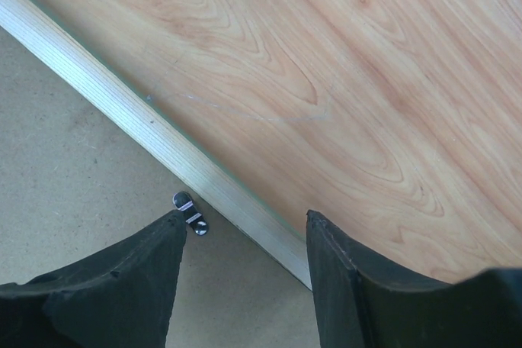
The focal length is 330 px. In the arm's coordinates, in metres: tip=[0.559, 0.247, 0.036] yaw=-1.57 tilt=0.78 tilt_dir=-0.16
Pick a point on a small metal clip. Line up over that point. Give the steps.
Small metal clip: at (184, 203)
Where the gripper would land: (242, 217)
Gap right in the image ~ -0.027 m
Gap up in the image ~ 0.006 m
Image right, in the arm's axes = (cos(yaw), sin(yaw)) = (cos(-1.57), sin(-1.57)) = (0.001, -1.000)
Image up, in the arm's axes = (-sin(yaw), cos(yaw)) = (1.000, 0.001)
Move = gap right * image right + gap up * image up = -0.027 * (0.001, -1.000) + 0.006 * (1.000, 0.001) = (0.006, 0.027) m
New position = tip + move = (0.559, 0.247) + (0.006, 0.027) = (0.565, 0.274) m
Distance to move = sqrt(0.006**2 + 0.027**2) = 0.028 m
Already lined up (within 0.02 m)? 0.028 >= 0.02, so no
